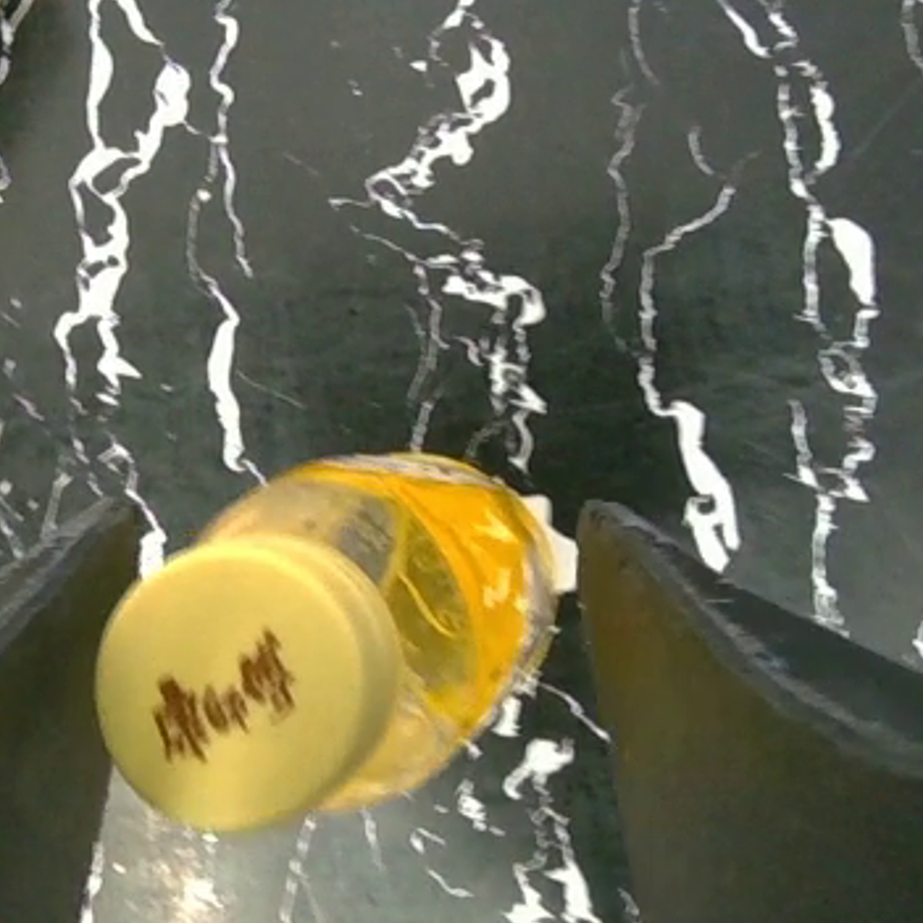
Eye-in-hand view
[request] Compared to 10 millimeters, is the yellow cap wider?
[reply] yes
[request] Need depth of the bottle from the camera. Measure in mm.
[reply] 102
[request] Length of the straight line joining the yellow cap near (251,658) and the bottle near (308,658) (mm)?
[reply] 6
